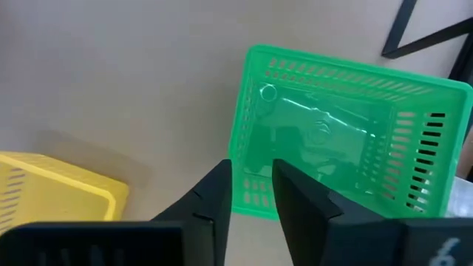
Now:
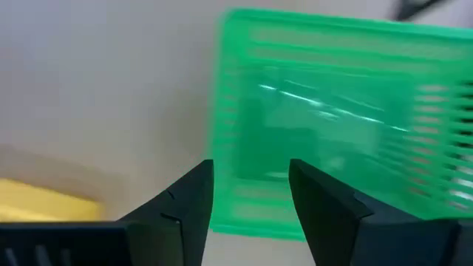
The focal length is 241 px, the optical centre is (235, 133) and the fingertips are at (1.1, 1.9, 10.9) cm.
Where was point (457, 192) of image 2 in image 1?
[419, 198]
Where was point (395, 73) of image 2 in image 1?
[377, 100]
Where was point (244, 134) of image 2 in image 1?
[252, 136]
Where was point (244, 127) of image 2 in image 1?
[253, 130]
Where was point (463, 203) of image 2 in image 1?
[422, 207]
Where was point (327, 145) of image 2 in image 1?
[320, 152]
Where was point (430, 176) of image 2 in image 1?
[399, 183]
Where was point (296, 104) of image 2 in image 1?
[299, 116]
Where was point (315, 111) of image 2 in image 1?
[315, 122]
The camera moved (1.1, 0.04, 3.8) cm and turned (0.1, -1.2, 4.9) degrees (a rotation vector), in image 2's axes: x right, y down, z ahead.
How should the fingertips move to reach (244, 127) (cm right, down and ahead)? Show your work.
Match in image 1: (253, 130)
Lens distortion: small, but the shift is too small to rely on once the turn is undone
Depth by eye ≈ 16.8 cm
Right of the camera = (x - centre x) · depth / focal length = (244 - 235) · 16.8 / 241 = 0.6 cm
Down from the camera = (y - centre y) · depth / focal length = (127 - 133) · 16.8 / 241 = -0.4 cm
From the fingertips = (right, down, depth) - fingertips = (0.6, -0.4, 16.8) - (1.1, 1.9, 10.9) = (-0.5, -2.3, 5.9) cm
If I closed now, would that point be between the fingertips? no
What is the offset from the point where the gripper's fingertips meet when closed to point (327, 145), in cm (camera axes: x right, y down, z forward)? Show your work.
Match in image 1: (320, 152)
Lens distortion: small
With the camera's turn undone = (320, 152) rotated by (-0.1, 1.2, -4.9) degrees = (327, 145)
Shift in x = 327 - 327 = 0 px, too small to triangulate
Depth by eye ≈ 16.7 cm
Right of the camera = (x - centre x) · depth / focal length = (327 - 235) · 16.7 / 241 = 6.4 cm
Down from the camera = (y - centre y) · depth / focal length = (145 - 133) · 16.7 / 241 = 0.8 cm
From the fingertips = (right, down, depth) - fingertips = (6.4, 0.8, 16.7) - (1.1, 1.9, 10.9) = (5.3, -1.1, 5.8) cm
If I closed now, would that point be between the fingertips? no
